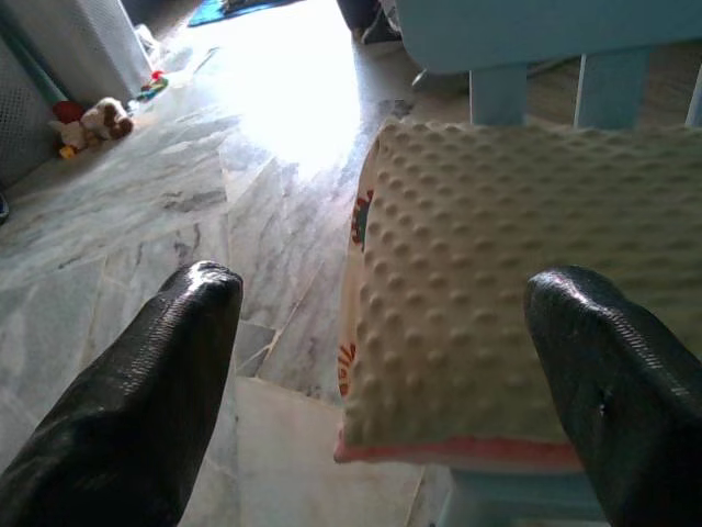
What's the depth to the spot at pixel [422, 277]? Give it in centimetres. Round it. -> 28 cm, roughly.
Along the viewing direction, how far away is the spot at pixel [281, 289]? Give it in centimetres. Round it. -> The spot at pixel [281, 289] sits about 90 cm away.
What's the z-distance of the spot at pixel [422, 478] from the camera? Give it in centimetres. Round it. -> About 62 cm from the camera.
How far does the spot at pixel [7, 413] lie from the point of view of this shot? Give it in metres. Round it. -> Somewhere near 0.84 m.
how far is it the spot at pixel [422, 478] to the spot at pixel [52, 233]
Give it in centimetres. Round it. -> That's roughly 114 cm.
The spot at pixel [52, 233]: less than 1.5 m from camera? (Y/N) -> Y
